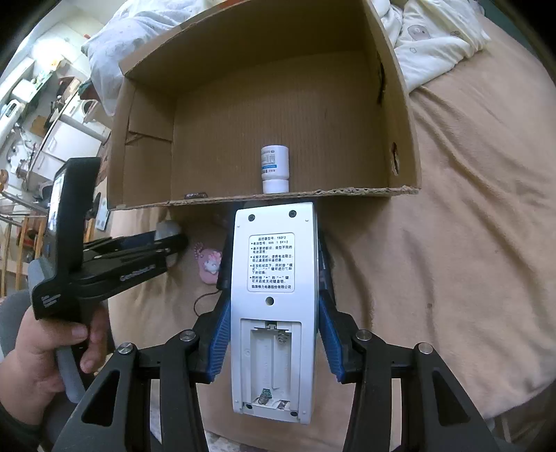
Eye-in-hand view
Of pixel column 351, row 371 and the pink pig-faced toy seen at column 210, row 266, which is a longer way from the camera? The pink pig-faced toy seen at column 210, row 266 lies farther out.
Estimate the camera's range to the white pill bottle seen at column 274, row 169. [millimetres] About 187 millimetres from the camera.
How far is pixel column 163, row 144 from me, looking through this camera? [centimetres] Close to 24.7 centimetres.
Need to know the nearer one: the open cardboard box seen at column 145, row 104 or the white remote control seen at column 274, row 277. The white remote control is closest.
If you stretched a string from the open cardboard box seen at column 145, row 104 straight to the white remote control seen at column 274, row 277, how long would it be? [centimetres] About 28.4 centimetres apart.
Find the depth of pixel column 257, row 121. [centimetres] About 21.1 centimetres.
